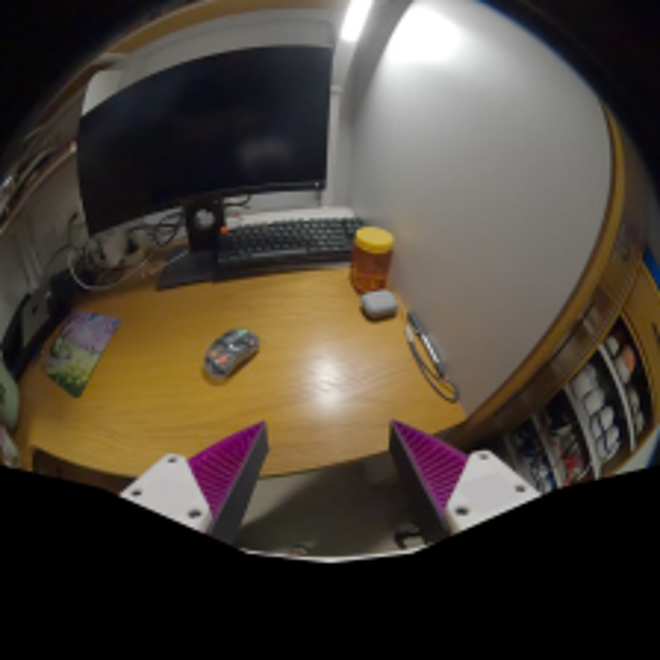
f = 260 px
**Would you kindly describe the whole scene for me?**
A wooden desk stands against a pale partition, with a dark curved monitor and a black keyboard towards the back. A mouse, a colourful patterned mat, an amber jar with a yellow lid and a few small items rest on the desk. Two purple gripper fingers reach in from the bottom, and shelves of shoes can be seen on the right.

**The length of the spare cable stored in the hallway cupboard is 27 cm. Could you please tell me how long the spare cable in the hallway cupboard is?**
The spare cable in the hallway cupboard is 27 cm long.

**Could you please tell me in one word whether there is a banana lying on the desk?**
No

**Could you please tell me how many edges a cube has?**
A cube has twelve edges.

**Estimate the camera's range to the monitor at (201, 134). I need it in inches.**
Somewhere near 12.5 inches.

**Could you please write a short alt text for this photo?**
A wide-angle view of a wooden desk with computer equipment, seen from behind a two-fingered gripper.

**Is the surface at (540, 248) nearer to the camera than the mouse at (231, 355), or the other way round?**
The surface at (540, 248) is closer.

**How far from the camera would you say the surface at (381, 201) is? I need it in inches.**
Roughly 20.4 inches.

